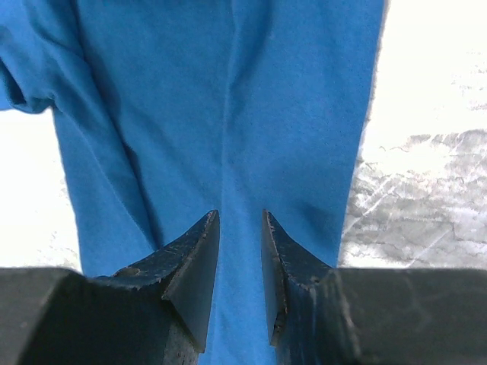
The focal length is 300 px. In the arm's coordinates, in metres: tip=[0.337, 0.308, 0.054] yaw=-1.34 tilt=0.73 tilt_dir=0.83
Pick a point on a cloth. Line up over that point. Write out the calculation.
Cloth: at (195, 108)
Going straight down, the gripper lands at: (265, 198)
Offset right in the image ≈ -0.049 m
Offset up in the image ≈ 0.050 m
Image right, in the arm's axes = (cos(yaw), sin(yaw)) = (cos(-1.34), sin(-1.34)) = (0.229, -0.973)
Image up, in the arm's axes = (-sin(yaw), cos(yaw)) = (0.973, 0.229)
Move = offset right * image right + offset up * image up = -0.049 * (0.229, -0.973) + 0.050 * (0.973, 0.229) = (0.037, 0.059) m
New position = tip + move = (0.337, 0.308) + (0.037, 0.059) = (0.374, 0.367) m
Length of the move = sqrt(0.037^2 + 0.059^2) = 0.070 m
Already lined up (within 0.02 m)? 0.070 >= 0.02, so no
